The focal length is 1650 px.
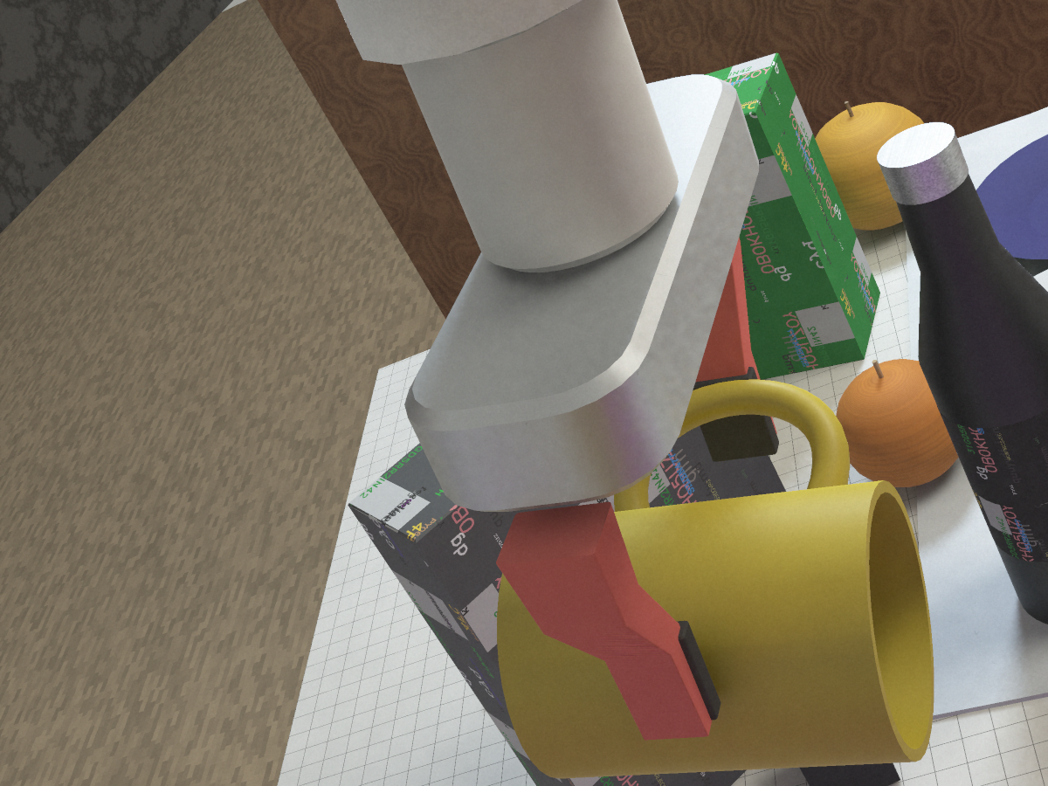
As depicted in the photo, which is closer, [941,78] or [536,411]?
[536,411]

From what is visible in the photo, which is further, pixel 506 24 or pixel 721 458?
pixel 721 458

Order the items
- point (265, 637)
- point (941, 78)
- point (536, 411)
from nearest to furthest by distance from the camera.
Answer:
point (536, 411) < point (941, 78) < point (265, 637)

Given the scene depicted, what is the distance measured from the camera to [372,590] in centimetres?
99.3

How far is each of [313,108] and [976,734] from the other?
3674mm

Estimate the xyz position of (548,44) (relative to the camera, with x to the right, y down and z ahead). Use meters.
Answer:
(0.005, -0.072, 0.340)

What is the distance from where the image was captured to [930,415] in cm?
79.9

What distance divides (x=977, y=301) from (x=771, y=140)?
268mm

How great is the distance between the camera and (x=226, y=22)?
5.365 m

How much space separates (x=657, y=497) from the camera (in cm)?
67.6

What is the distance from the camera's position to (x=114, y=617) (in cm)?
256.8

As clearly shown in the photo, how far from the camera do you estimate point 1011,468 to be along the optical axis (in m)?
0.667

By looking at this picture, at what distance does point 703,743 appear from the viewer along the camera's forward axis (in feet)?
1.348

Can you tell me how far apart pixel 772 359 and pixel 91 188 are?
12.662ft

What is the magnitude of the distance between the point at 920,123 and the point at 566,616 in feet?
2.425

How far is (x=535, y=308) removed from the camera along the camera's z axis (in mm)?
359

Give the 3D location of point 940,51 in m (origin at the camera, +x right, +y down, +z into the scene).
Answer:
(0.324, -0.267, 1.285)
